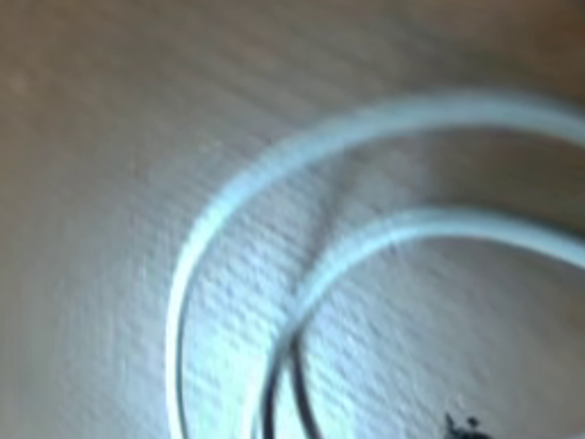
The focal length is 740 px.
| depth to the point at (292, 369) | 163 mm |
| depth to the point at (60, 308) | 186 mm |
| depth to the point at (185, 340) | 173 mm |
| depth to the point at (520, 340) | 144 mm |
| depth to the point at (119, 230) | 175 mm |
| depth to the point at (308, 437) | 164 mm |
